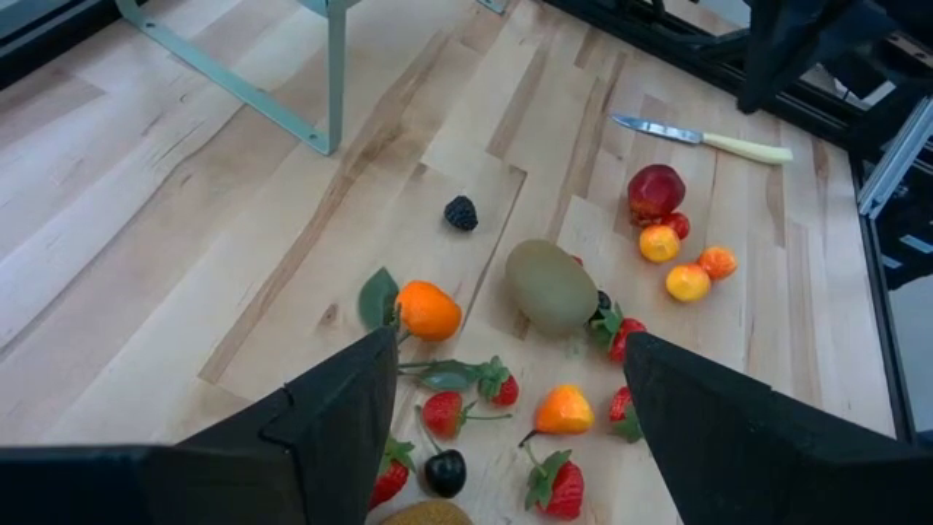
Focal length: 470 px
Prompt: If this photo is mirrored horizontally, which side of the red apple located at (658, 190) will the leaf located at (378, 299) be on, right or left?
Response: right

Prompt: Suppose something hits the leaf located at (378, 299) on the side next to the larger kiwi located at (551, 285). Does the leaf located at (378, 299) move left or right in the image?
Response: left

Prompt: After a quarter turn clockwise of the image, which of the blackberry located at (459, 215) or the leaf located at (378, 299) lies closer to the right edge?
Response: the blackberry

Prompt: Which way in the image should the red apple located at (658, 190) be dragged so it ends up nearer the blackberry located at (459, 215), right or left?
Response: left

